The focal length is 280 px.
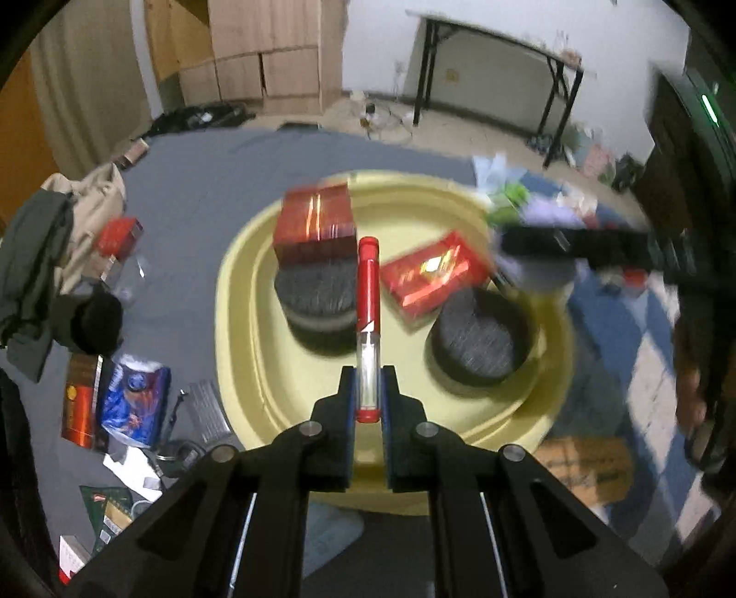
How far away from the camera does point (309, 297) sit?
0.563ft

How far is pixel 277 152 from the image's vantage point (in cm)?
32.5

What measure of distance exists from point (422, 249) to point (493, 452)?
7.11 inches

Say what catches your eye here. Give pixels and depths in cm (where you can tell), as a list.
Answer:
- wood cupboard [266,50]
- grey sheet [193,192]: 28.5 cm
- thin tube [368,322]: 12.8 cm
- shiny red box [315,221]: 17.8 cm
- black-legged table [427,65]
- yellow tub [239,330]: 18.0 cm

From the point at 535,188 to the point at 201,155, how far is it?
47.1cm

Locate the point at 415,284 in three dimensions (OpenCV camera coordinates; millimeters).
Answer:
(36, -12, 210)

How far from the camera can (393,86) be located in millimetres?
1599

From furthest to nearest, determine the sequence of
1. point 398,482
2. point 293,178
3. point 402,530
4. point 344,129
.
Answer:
point 344,129 > point 293,178 > point 402,530 > point 398,482

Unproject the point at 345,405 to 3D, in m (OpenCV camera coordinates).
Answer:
(-0.008, 0.036, 0.094)

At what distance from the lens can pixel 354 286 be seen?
0.173m

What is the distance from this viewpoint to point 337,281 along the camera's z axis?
17.6 centimetres

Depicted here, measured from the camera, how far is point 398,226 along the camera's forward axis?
10.31 inches

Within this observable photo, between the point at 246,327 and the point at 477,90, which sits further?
the point at 477,90

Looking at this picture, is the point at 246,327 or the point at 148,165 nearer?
the point at 246,327

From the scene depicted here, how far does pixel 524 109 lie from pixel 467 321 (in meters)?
2.223

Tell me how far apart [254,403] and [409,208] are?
0.212 meters

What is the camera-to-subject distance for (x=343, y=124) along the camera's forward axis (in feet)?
4.640

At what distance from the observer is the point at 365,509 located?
0.123 metres
